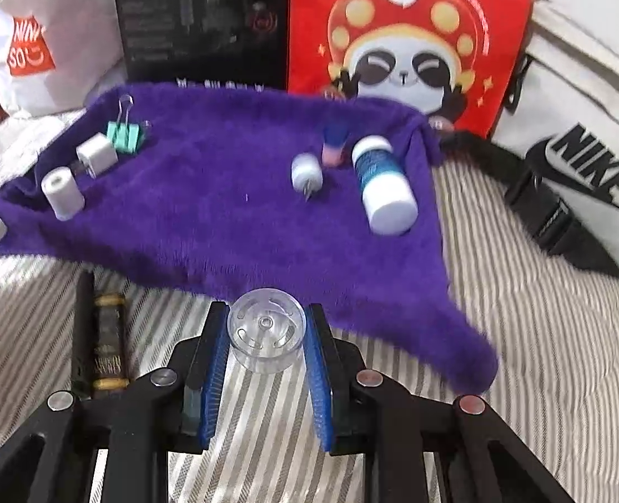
Question: Taking depth into account, what's the distance between the surface at (209, 31) and the surface at (483, 356)? Give it in cm. Tell me briefly.
Answer: I get 37.8 centimetres.

Question: So how far away from us is the surface at (265, 341) in this picture? Give it in cm. Tell me briefly.
Answer: Somewhere near 10.9 centimetres.

Question: Next: the surface at (12, 373) or the surface at (209, 31), which is closer to the camera? Tell me briefly.
Answer: The surface at (12, 373) sits closer.

Question: Which of these two is further from the camera: the surface at (483, 356), the surface at (80, 118)? Tell me briefly.
Answer: The surface at (80, 118) is the farther one.

Question: How far away from the viewer does the surface at (25, 369) sit? Give it in cm. Tell me briefly.
Answer: It's about 15.1 centimetres away.

Question: What's the distance from my viewpoint to the surface at (327, 390)? Give it in cm. Tell me briefly.
Answer: Roughly 7.9 centimetres.

Question: What's the length of the vector from the surface at (12, 373) to the surface at (25, 369)? Give it in cm. Tell me briefly.
Answer: About 1.2 centimetres apart.

Question: What distance separates the surface at (327, 390) from the surface at (265, 341)? Give it in cm. Tell me briefly.
Answer: 3.6 centimetres

